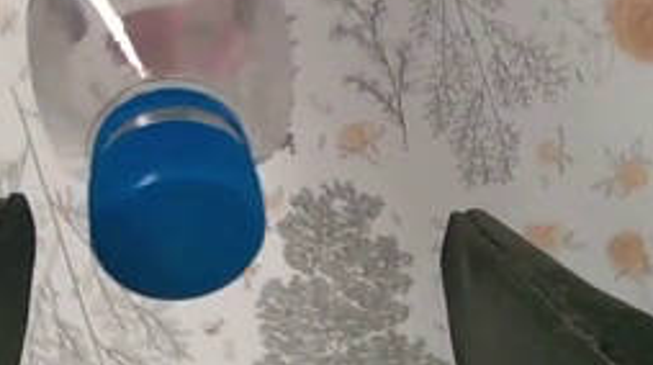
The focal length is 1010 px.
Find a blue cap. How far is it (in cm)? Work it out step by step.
Position in the image: (176, 201)
Edges: (176, 88), (176, 299)
Apparent size = 299 - 88 = 211 px
True size ≈ 3.7 cm
Depth = focal length * true size / apparent size = 1010 * 3.7 / 211 = 17.7 cm
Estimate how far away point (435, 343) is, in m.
0.44
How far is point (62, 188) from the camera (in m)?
0.43
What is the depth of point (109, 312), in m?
0.42
